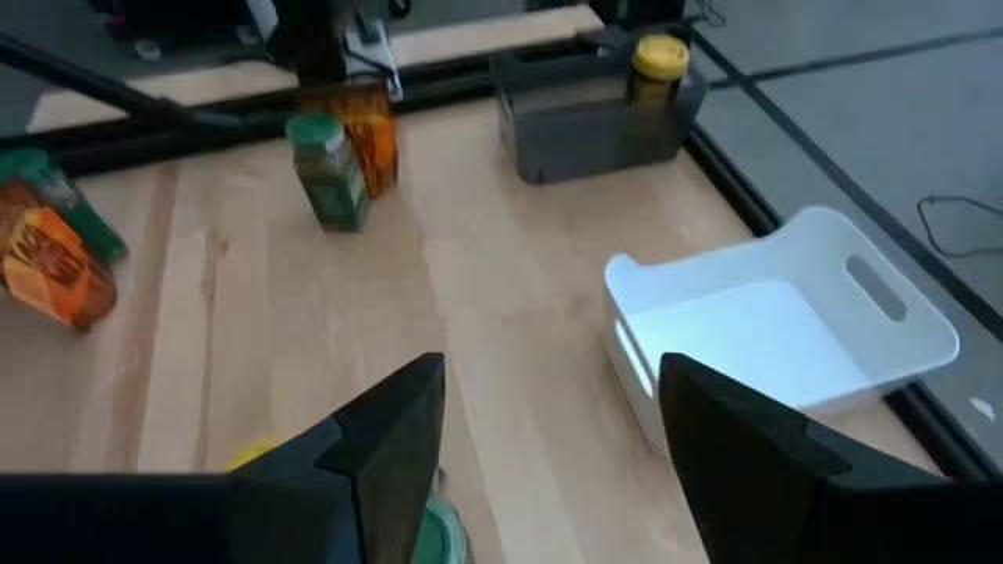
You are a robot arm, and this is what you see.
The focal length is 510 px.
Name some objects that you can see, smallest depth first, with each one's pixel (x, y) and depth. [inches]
- orange spice bottle: [46, 265]; 15.4 in
- green lid jar: [35, 169]; 15.5 in
- white plastic basket: [811, 314]; 16.2 in
- green lid jar: [328, 171]; 16.8 in
- yellow lid jar: [660, 61]; 17.9 in
- gray plastic bin: [569, 118]; 18.1 in

